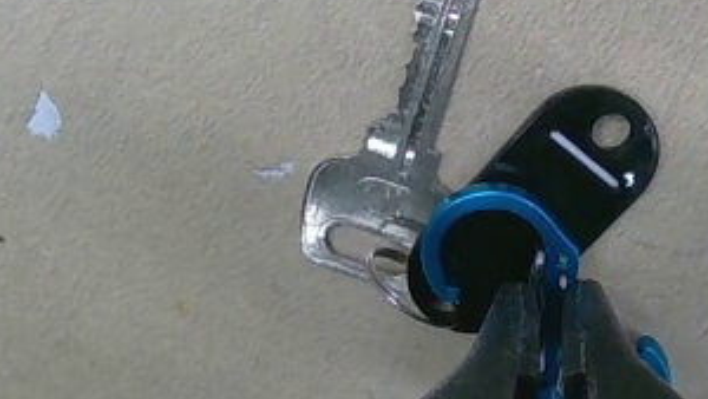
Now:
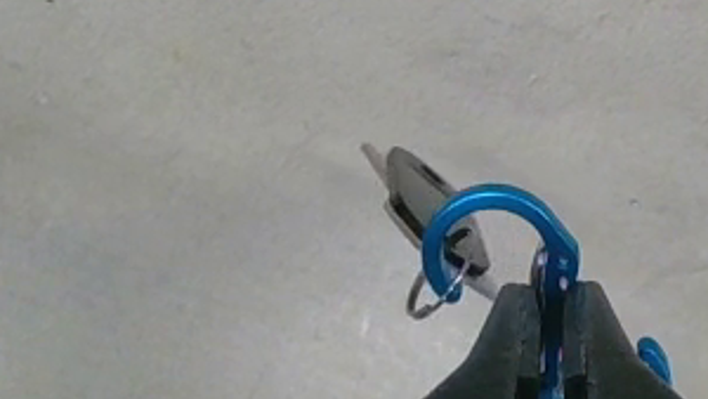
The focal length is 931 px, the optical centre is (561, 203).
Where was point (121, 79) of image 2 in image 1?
[107, 340]
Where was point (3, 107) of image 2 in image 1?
out of view
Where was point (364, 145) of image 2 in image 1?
out of view
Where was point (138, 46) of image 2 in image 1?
[126, 296]
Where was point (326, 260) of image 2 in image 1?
out of view
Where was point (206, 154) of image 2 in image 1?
out of view
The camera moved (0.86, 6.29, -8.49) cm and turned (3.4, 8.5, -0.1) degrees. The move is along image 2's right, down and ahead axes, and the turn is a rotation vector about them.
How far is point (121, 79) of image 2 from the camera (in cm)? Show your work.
In image 1: (107, 340)
Lens distortion: small
Without the rotation = (107, 340) rotated by (-3.4, -8.5, 0.1) degrees = (-86, 411)
Disparity in y = 411 - 79 = 332 px
Pixels from centre = 411 - 203 = 208 px
Depth = (focal length * move down - pixels from centre * move ahead) / disparity = (931 * 6.29 - 208 * (-8.49)) / 332 = (5855.99 - (-1765.92)) / 332 = 7621.91 / 332 = 23.0 cm
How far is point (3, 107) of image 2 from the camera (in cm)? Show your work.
In image 1: out of view, so can't triangulate
Depth by eye ≈ 22.5 cm
